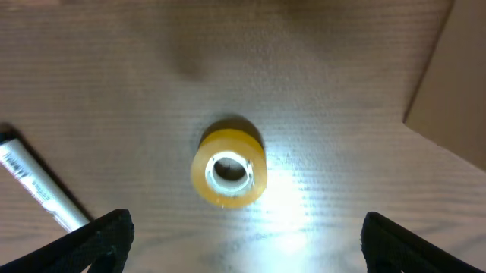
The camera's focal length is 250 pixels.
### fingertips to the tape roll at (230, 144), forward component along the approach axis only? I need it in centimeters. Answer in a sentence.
Counting only the direction the gripper points, the tape roll at (230, 144) is ahead of the jaw tips by 7.6 cm.

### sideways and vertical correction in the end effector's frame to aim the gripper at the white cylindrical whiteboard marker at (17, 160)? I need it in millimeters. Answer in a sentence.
To center the white cylindrical whiteboard marker at (17, 160) on the tool axis, the gripper moves 166 mm left and 22 mm down.

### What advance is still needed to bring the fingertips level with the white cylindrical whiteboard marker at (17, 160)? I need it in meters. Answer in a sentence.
Ignoring sideways offset, the white cylindrical whiteboard marker at (17, 160) is ahead of the fingertips along the tool axis by 0.082 m.

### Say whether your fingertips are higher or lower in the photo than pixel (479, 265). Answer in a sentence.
The fingertips are higher in the photo.

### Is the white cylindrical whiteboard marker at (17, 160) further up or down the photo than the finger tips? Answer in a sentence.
In the photo, the white cylindrical whiteboard marker at (17, 160) appears further up.

